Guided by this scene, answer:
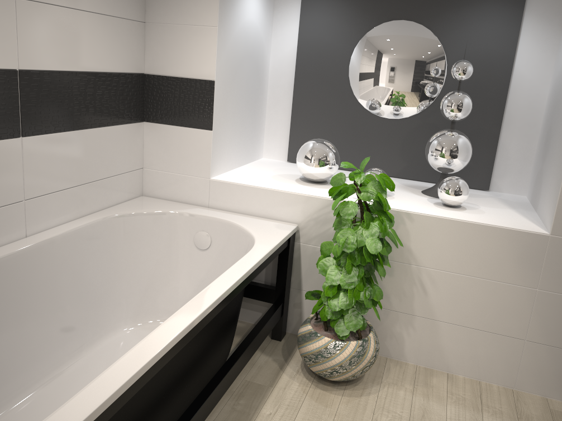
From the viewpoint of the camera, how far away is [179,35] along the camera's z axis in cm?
271

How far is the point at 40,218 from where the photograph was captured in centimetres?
228

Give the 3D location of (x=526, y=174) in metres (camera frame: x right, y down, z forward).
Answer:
(1.53, -0.23, 3.08)

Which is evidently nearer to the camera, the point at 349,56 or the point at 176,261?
the point at 176,261

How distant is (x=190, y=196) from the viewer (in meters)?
2.93

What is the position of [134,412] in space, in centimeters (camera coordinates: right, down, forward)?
(-47, 65, 160)

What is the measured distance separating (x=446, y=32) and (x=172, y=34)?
1.65 metres

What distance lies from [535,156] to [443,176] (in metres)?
0.63

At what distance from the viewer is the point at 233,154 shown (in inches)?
123

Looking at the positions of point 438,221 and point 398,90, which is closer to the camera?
point 438,221

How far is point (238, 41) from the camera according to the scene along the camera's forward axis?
9.54ft

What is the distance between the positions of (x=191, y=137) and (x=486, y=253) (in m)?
1.70

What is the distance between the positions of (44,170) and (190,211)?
81 cm

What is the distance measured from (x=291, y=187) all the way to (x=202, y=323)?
1.23m

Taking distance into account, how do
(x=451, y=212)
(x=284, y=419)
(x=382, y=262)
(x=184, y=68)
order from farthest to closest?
1. (x=184, y=68)
2. (x=451, y=212)
3. (x=382, y=262)
4. (x=284, y=419)

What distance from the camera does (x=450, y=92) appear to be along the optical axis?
278cm

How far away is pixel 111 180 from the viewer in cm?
272

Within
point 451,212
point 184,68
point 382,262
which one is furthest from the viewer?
point 184,68

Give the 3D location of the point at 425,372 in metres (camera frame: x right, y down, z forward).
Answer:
(0.77, 0.86, 2.66)

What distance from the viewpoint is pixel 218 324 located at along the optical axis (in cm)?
215

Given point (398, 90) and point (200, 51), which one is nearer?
point (200, 51)

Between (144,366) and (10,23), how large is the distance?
1476 mm

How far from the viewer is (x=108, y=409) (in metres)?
1.29
